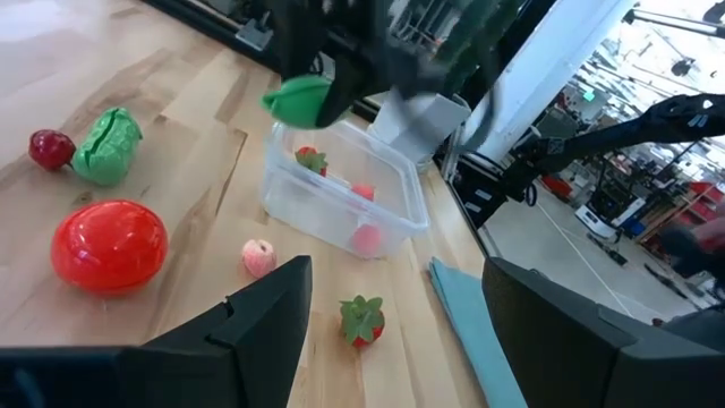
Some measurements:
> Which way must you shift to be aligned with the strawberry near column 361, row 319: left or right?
Left
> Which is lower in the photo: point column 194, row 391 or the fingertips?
Point column 194, row 391
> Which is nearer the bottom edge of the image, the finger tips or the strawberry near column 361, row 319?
The strawberry near column 361, row 319
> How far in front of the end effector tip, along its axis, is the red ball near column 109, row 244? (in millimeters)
79 mm
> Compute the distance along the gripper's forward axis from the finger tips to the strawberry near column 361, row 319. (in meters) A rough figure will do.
0.14 m
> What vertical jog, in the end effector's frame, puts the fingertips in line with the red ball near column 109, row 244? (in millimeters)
29 mm down
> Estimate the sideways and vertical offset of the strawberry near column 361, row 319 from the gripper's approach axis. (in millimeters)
14 mm left / 123 mm down
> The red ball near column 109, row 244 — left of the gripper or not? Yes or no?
Yes
